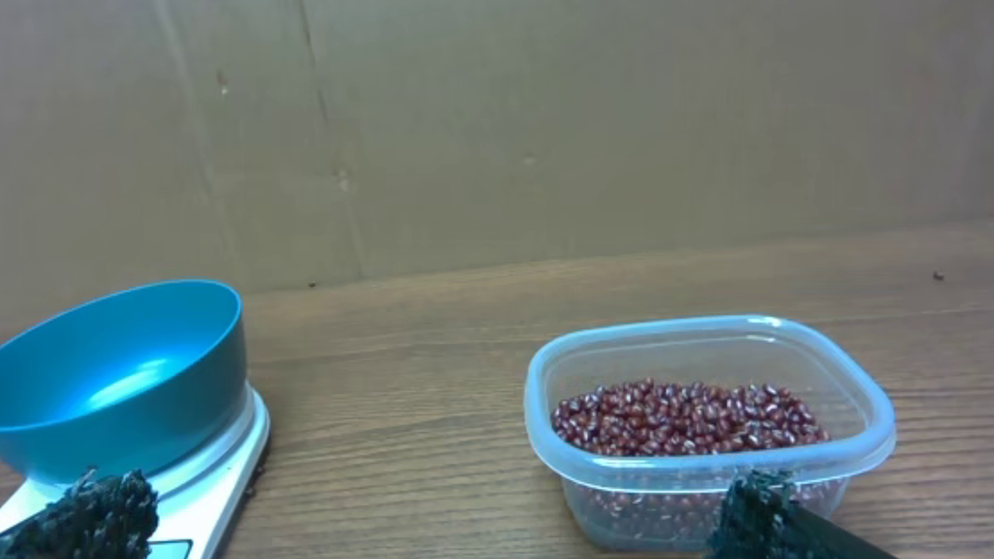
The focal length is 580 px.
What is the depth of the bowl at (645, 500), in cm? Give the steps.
Real size ≈ 15.2 cm
Edges: (536, 452), (892, 410)
Apparent size = √((892 - 536)² + (452 - 410)²) = 358 px
Depth = focal length × real size / apparent size = 580 × 15.2 / 358 = 24.6 cm
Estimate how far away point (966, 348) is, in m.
0.387
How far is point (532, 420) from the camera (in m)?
0.284
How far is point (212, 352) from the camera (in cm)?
33.2
